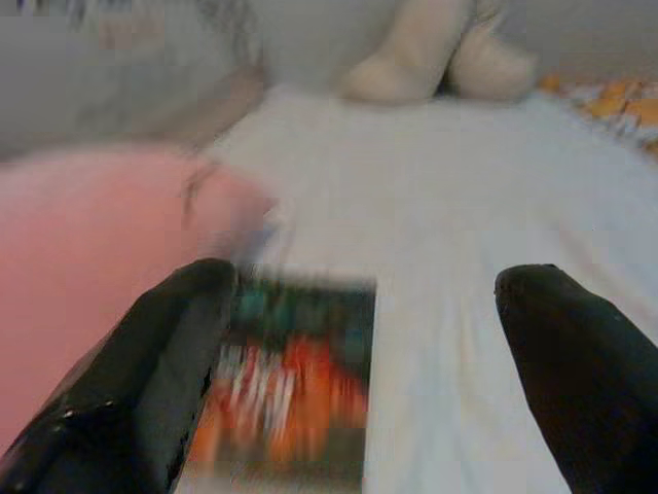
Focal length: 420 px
What depth does the camera see pixel (534, 118) at in cm? Return JSON. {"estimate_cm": 88.0}
Along the viewing direction, how far away is pixel (637, 212) in cm? Return JSON. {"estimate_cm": 55.7}
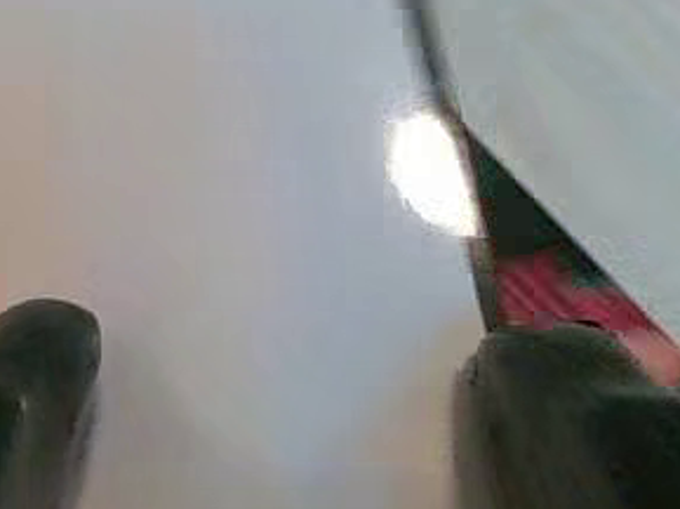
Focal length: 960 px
What depth does the camera see pixel (144, 451) at in cm? Return JSON. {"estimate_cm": 9.9}
Along the viewing direction, how far away is pixel (537, 31) in cm? Return JSON. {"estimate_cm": 24.1}
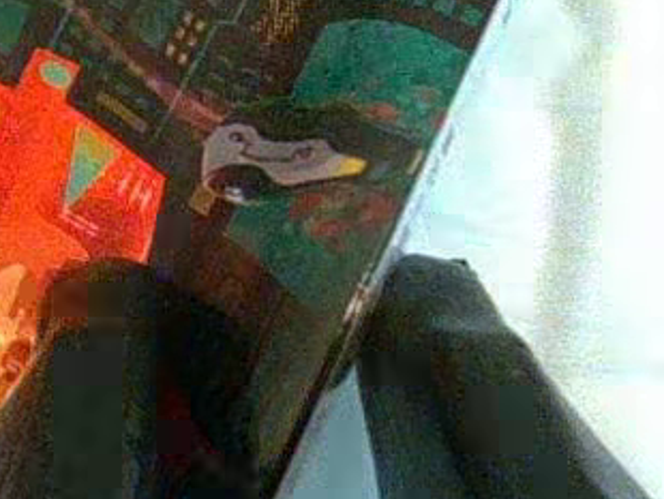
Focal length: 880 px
What depth does the camera see pixel (373, 133) at in cm? Return JSON. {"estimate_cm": 8.9}
Along the viewing direction, how far away is pixel (596, 103) in cm? Return JSON. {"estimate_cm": 14.0}
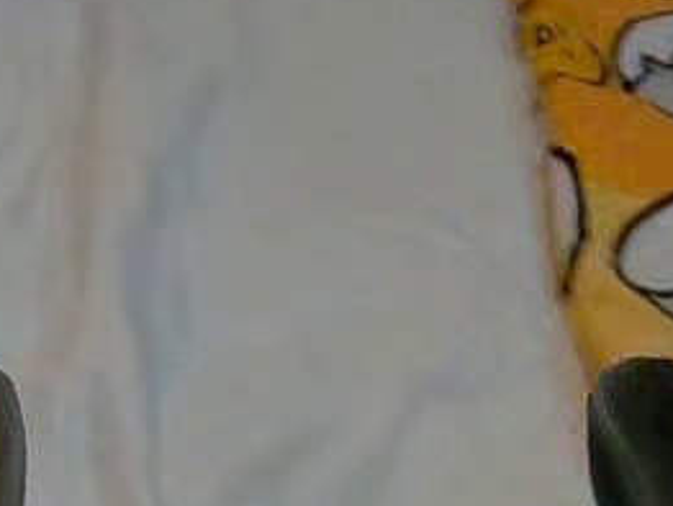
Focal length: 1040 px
What depth does the camera see pixel (350, 201) at in cm? Return JSON. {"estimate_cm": 43.8}
Along the viewing direction, how far away is pixel (229, 24) in cm? Return JSON. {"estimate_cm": 53.6}
